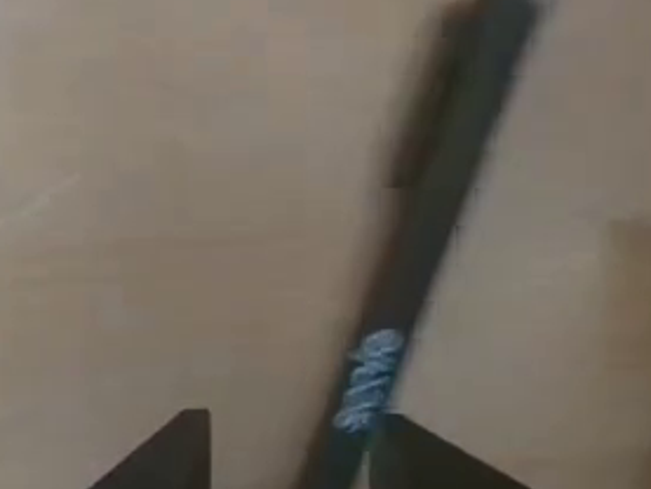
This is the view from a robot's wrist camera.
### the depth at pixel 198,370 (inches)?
5 inches.

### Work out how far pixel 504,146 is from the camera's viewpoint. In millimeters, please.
137 millimeters.

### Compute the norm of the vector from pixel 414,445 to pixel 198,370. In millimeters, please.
53 millimeters.

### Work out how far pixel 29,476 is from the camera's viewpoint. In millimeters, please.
124 millimeters.

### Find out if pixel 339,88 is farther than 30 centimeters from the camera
No.

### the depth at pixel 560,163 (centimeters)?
14 centimeters.

